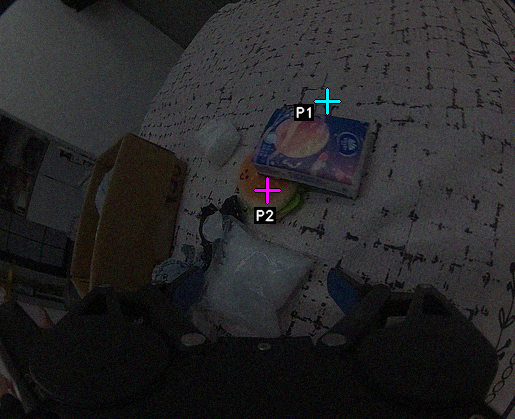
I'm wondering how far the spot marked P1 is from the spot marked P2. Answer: It's about 99 mm.
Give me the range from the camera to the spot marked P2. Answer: Close to 172 mm.
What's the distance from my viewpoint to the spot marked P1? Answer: The depth is 191 mm.
